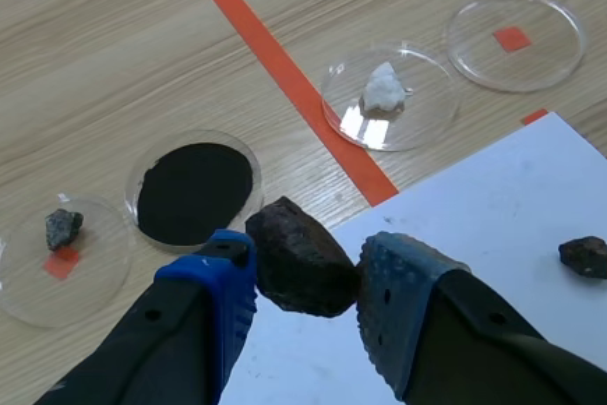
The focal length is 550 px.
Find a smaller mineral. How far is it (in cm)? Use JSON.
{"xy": [586, 256], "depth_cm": 29.2}
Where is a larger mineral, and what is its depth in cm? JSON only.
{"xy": [307, 275], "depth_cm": 14.9}
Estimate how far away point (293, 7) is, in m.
0.428
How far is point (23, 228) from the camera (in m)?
0.365
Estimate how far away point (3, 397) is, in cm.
31.4
